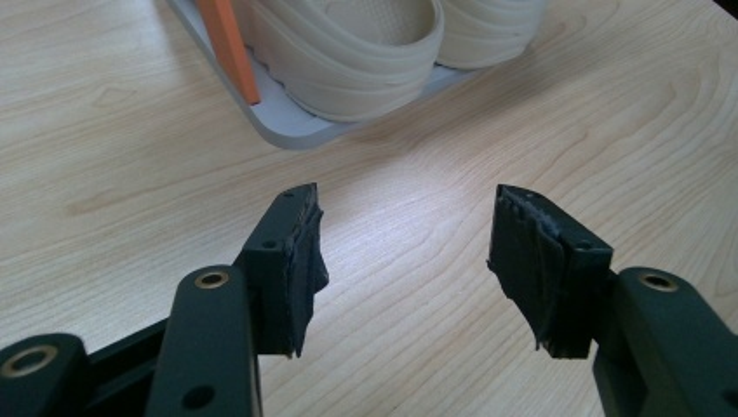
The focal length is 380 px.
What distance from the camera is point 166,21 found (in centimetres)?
23.4

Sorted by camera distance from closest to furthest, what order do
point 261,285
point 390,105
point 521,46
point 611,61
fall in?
point 261,285 < point 390,105 < point 521,46 < point 611,61

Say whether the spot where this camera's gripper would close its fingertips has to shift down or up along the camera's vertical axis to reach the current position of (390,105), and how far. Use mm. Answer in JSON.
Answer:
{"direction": "up", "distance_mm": 58}

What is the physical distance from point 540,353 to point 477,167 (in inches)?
4.38

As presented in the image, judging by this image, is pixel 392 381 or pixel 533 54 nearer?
pixel 392 381

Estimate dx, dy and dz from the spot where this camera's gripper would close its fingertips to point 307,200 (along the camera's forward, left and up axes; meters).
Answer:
(-0.013, 0.026, 0.004)

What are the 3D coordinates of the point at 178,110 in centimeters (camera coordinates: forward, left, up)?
(20.7, 10.5, 5.4)

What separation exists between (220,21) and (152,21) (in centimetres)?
8.3

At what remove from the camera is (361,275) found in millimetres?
187

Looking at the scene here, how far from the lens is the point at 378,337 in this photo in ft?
0.576

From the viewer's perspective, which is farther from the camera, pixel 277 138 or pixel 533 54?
pixel 533 54

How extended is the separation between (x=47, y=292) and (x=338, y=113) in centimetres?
15.2

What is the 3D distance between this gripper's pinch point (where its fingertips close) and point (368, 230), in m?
0.089

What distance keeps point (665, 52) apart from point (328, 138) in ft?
1.156

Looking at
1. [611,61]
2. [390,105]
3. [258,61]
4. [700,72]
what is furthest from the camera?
[700,72]

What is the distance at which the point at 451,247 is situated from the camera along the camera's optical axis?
0.677 ft

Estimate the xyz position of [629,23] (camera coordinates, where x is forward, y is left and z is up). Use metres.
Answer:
(0.367, -0.255, 0.182)

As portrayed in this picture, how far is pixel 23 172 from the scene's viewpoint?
173mm

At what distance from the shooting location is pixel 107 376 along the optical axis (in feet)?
0.204

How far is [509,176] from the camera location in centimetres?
24.0

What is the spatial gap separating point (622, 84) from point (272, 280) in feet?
1.168

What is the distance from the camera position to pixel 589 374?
19.0 centimetres

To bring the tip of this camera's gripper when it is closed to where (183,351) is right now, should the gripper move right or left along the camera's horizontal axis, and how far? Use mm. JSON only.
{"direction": "left", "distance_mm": 37}

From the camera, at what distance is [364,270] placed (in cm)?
18.9

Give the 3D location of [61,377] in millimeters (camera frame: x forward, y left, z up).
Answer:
(51, 42, -23)

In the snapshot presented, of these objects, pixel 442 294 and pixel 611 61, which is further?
pixel 611 61

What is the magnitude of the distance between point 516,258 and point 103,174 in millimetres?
189
